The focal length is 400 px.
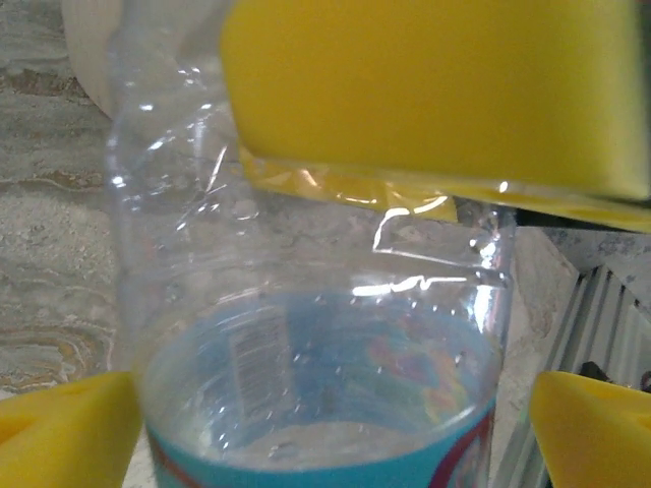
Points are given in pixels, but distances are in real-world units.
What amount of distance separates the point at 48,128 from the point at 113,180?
0.06 metres

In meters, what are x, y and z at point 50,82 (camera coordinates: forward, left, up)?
(0.318, 0.226, 0.131)

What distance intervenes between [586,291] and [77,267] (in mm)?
631

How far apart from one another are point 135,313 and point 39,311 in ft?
0.18

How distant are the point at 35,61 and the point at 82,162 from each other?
0.338 ft

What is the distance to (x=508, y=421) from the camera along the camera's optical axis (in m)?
0.38

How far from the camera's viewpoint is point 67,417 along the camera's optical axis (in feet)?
0.23

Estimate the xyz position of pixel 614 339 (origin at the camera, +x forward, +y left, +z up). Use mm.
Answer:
(530, -382, -127)

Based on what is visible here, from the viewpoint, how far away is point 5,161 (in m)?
0.27

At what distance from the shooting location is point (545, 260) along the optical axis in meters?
0.54

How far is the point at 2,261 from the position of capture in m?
0.24

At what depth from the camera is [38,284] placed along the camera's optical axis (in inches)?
9.78

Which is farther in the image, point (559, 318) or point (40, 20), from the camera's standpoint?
point (559, 318)

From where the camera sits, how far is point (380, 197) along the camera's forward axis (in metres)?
0.11

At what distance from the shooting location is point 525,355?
0.43 metres

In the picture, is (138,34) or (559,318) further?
(559,318)

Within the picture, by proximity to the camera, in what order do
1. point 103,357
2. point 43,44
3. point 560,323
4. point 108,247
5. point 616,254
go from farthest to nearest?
point 616,254
point 560,323
point 43,44
point 108,247
point 103,357
